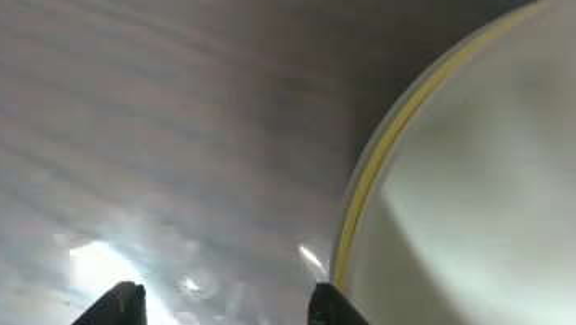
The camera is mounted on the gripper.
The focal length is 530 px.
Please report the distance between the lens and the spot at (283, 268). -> About 16.3 centimetres
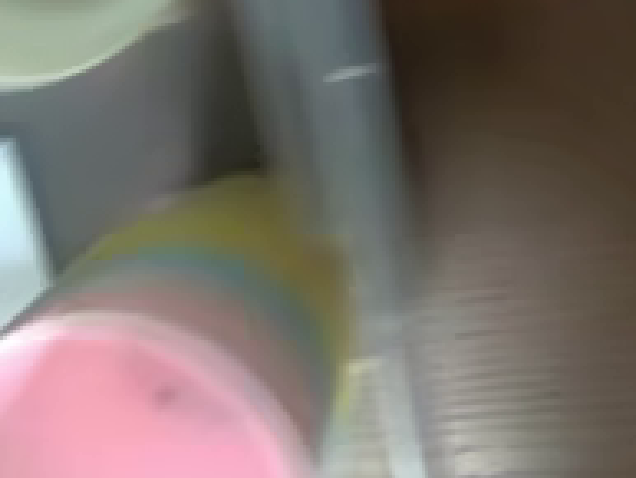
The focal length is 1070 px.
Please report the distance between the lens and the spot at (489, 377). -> About 35.6 centimetres
